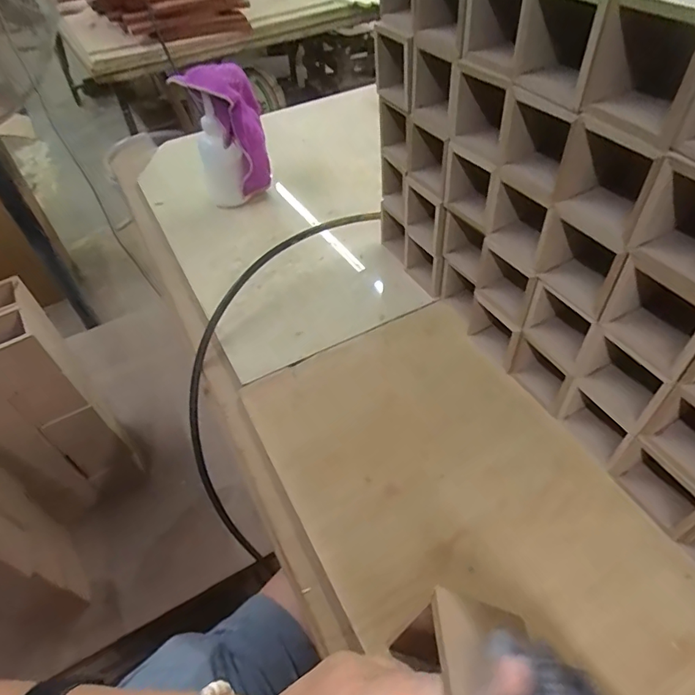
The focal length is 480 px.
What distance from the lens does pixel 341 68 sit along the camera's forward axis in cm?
242.5

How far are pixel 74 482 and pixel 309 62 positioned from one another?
2.563 metres

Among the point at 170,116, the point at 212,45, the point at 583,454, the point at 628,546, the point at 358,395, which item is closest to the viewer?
the point at 628,546

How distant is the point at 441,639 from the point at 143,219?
69.6cm

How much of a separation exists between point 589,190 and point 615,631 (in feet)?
0.966

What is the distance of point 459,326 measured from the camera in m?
0.500

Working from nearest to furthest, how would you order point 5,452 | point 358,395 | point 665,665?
point 665,665 < point 358,395 < point 5,452

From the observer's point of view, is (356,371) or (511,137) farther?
(356,371)

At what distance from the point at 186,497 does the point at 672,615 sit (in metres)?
0.566

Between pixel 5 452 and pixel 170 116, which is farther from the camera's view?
pixel 170 116

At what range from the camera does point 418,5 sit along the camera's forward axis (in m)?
0.390

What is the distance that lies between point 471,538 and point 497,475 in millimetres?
58

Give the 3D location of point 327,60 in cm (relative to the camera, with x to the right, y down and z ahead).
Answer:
(-9.8, -141.4, 235.1)

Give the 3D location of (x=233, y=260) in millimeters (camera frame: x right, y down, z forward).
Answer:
(-147, -111, 615)

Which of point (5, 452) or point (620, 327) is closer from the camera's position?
point (620, 327)

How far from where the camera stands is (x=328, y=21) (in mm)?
1380

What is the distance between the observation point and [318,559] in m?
0.361

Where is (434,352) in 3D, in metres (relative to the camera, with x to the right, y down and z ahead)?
(0.088, 0.005, 0.483)

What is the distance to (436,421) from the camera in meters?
0.427

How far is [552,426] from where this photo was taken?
0.416m

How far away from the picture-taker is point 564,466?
0.392 metres

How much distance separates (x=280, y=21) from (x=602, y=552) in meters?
1.415

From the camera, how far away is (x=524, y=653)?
9.28 inches
